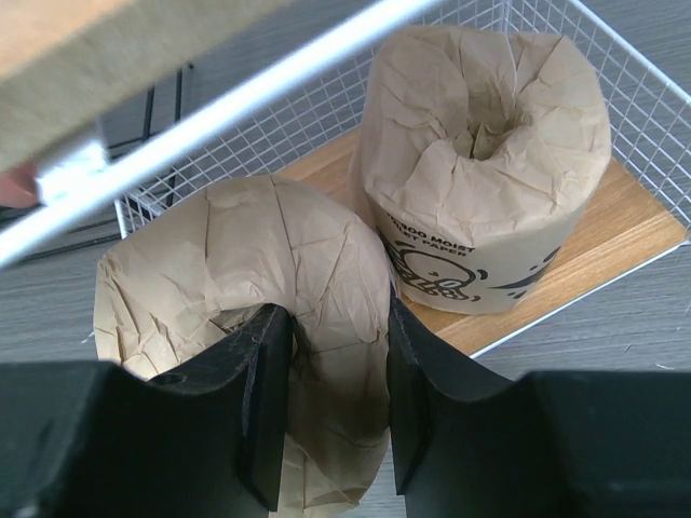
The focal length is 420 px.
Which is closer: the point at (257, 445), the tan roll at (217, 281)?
the point at (257, 445)
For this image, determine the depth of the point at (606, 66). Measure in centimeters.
approximately 30.2 cm
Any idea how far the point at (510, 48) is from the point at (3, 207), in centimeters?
approximately 47.2 cm
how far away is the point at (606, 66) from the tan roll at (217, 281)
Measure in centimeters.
approximately 32.3 cm
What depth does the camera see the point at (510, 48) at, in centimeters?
approximately 17.6 cm
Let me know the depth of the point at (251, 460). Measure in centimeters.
approximately 8.0 cm
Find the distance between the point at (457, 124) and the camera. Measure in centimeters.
approximately 18.0 cm
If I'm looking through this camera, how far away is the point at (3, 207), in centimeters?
approximately 41.2 cm
